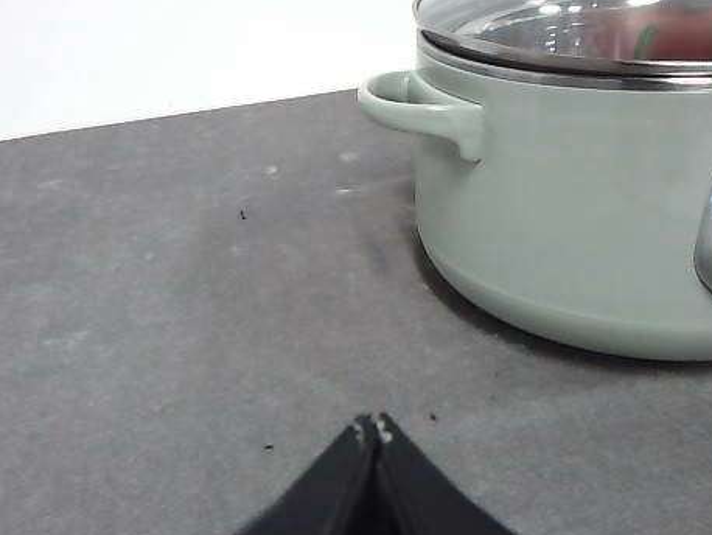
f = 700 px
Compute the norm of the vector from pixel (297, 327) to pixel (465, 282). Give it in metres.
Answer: 0.097 metres
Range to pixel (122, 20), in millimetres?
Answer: 719 millimetres
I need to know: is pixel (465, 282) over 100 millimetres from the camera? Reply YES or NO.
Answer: YES
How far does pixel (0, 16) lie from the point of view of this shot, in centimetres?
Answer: 69.6 centimetres
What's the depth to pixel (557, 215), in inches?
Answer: 11.6 inches
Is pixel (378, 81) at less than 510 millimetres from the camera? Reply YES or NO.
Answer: YES
